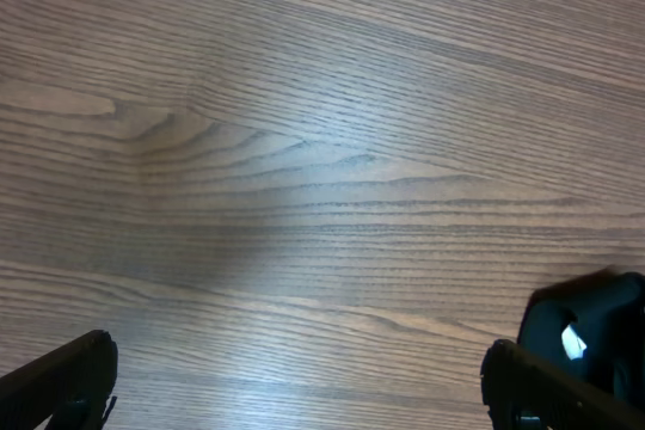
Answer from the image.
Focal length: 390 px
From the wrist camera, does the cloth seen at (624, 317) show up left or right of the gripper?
right
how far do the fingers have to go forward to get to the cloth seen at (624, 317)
about 7 inches
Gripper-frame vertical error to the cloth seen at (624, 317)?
down 6 inches
